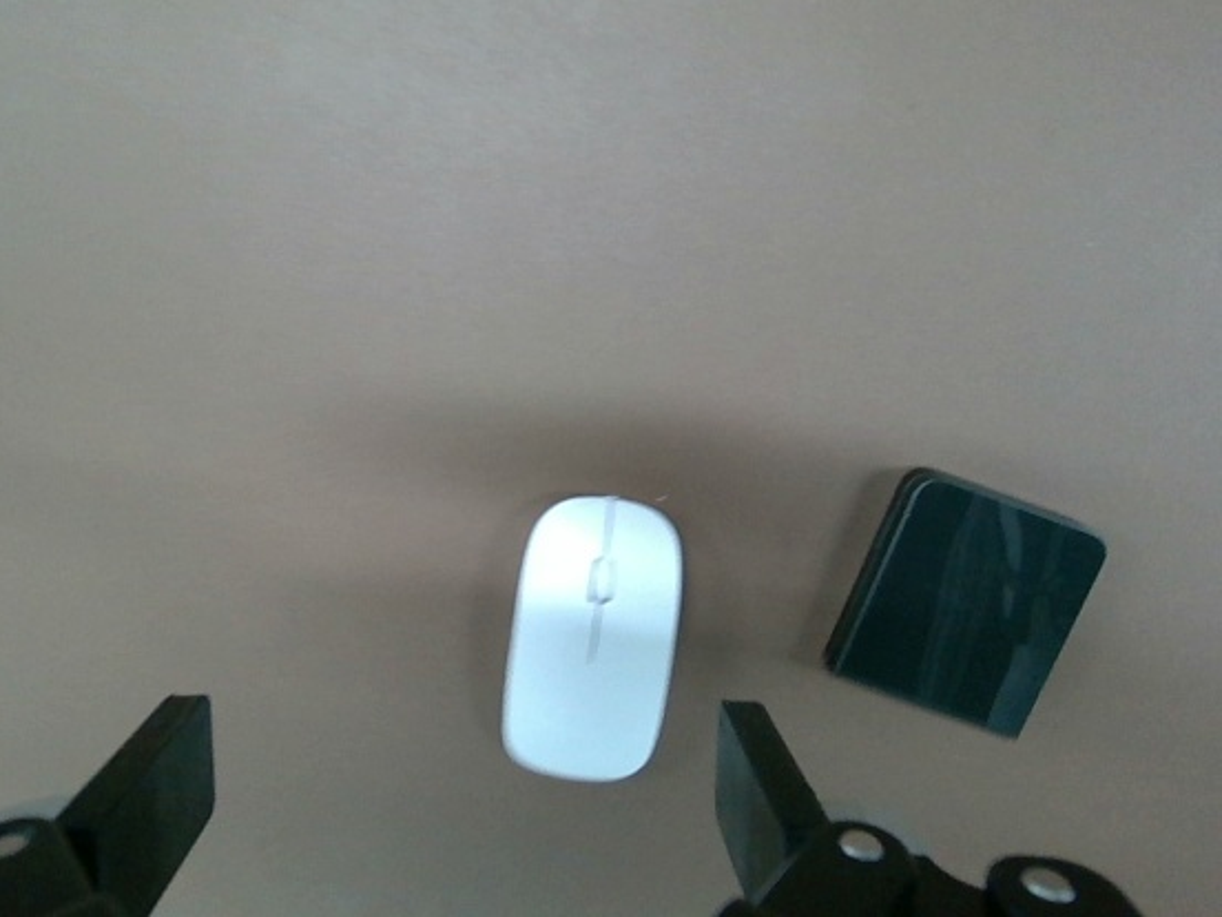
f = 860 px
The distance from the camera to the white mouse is 31.2 cm.
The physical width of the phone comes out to 7.8 cm.
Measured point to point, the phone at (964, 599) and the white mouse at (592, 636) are 13.6 cm apart.
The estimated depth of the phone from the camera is 31.0 cm.
